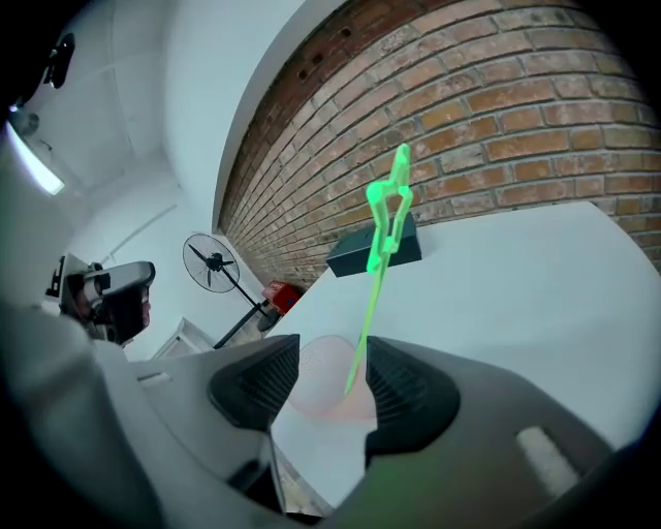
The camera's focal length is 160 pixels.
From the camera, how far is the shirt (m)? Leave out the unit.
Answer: Can't see any shirt
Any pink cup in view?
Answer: Yes
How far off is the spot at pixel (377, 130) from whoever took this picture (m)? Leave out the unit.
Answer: 0.344
